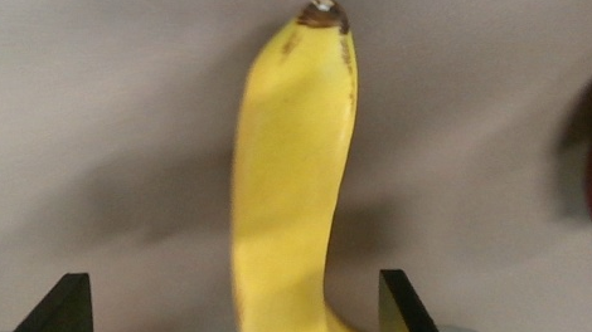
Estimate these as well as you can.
Should the jaws be shifted right to match up with the banana located at (290, 170)? Reply YES or NO.

YES

Which way, up or down in its own camera frame, should the end effector shift to point directly at the banana located at (290, 170)?

up

what is distance of the banana located at (290, 170) to the camera
(in mm) Just the number.

145

